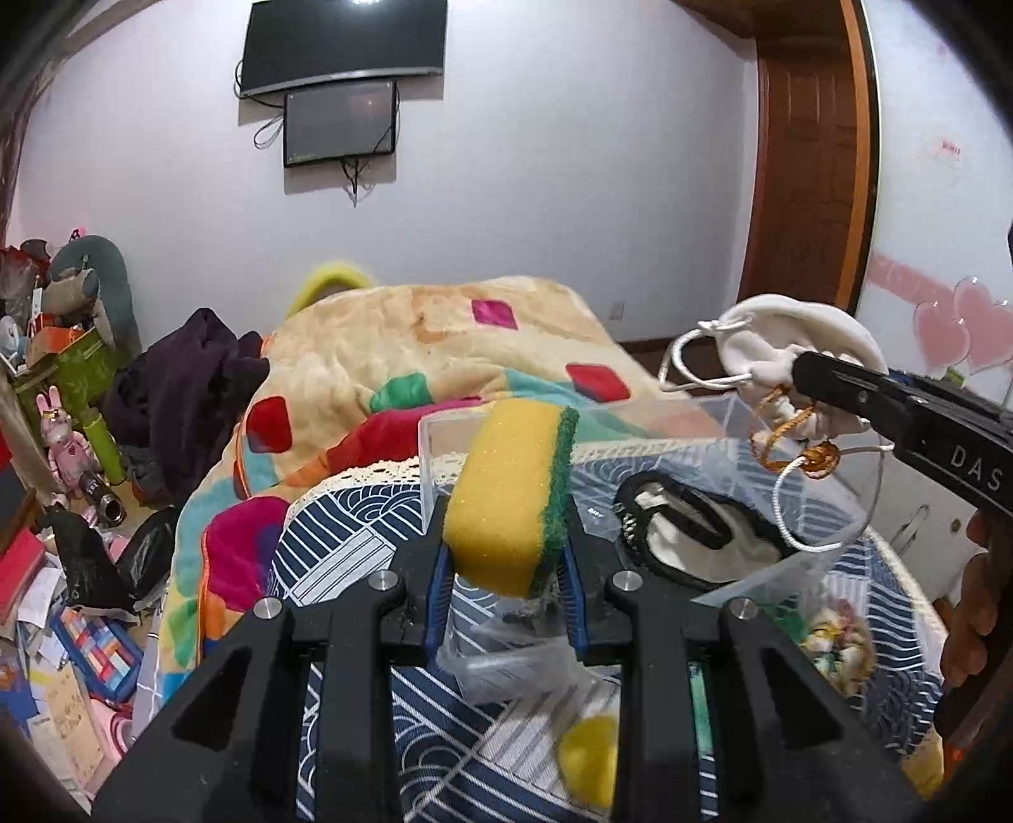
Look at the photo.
how wide the yellow sponge at (504, 527) is? (in centimeters)

2.8

how far is the colourful fleece blanket at (367, 361) from the white cloth at (786, 326) in real life
(in centimeters)

58.7

Which is closer to the camera if you compare the white cloth at (786, 326) and the yellow sponge at (504, 527)?

yellow sponge

